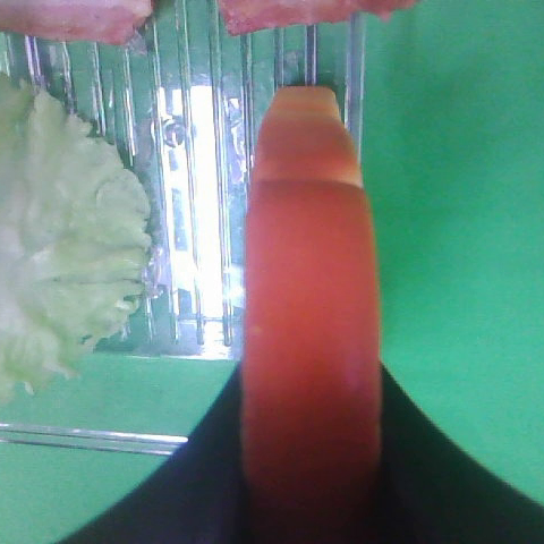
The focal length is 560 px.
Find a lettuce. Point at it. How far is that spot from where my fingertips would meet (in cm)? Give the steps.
Where the fingertips would meet: at (296, 399), depth: about 12.0 cm
Lettuce: at (24, 227), depth: about 20.0 cm
Ahead = object depth - fingertip depth = 20.0 - 12.0 = 8.0 cm
Right of the fingertips: about -9.5 cm
Down from the fingertips: about -4.0 cm
Total distance = sqrt(ahead^2 + right^2 + down^2) = sqrt(8.0^2 + (-9.5)^2 + (-4.0)^2) = 13.0 cm
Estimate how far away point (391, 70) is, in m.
0.193
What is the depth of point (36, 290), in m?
0.207
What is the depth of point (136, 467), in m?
0.263
